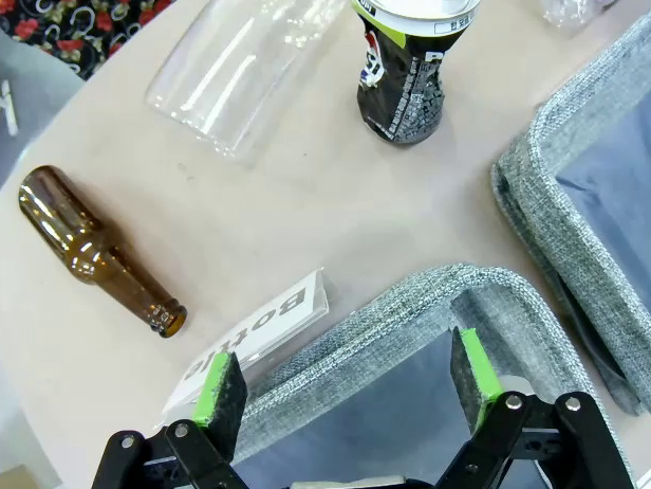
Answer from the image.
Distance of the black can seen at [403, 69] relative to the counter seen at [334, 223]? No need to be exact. 114 mm
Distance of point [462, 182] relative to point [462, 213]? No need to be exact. 21 mm
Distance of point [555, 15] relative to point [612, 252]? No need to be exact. 201 mm
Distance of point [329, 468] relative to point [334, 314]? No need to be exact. 109 mm
